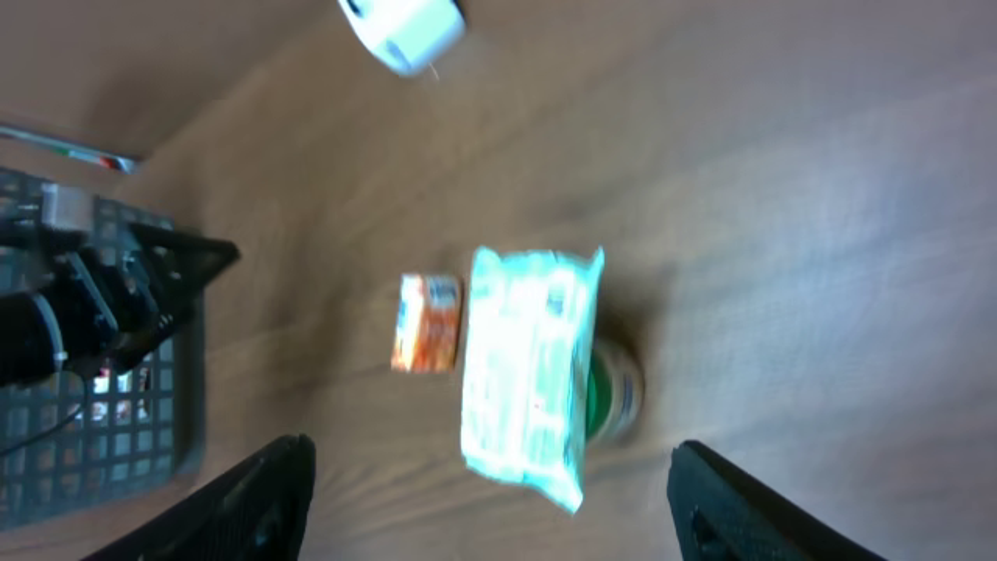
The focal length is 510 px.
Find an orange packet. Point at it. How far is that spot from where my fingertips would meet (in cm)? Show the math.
Where the fingertips would meet: pixel (493, 464), depth: about 9.5 cm
Orange packet: pixel (427, 328), depth: about 40.2 cm
Ahead = object depth - fingertip depth = 40.2 - 9.5 = 30.7 cm
Right of the fingertips: about -5.3 cm
Down from the fingertips: about 0.5 cm
Total distance = sqrt(ahead^2 + right^2 + down^2) = sqrt(30.7^2 + (-5.3)^2 + 0.5^2) = 31.2 cm
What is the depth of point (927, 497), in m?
0.254
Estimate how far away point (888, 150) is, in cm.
28.1
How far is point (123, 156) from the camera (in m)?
0.880
